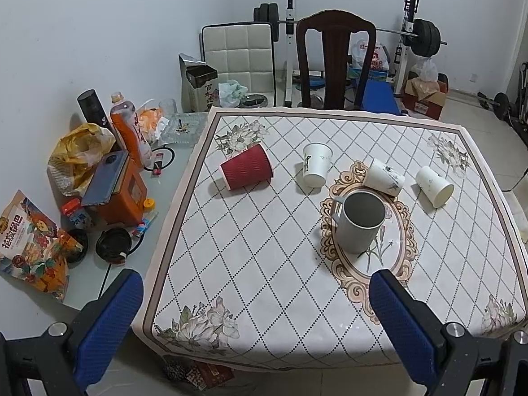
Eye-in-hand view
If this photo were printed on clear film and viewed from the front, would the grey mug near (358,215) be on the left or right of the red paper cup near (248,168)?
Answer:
Right.
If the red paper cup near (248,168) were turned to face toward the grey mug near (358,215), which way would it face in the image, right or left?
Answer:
Right.
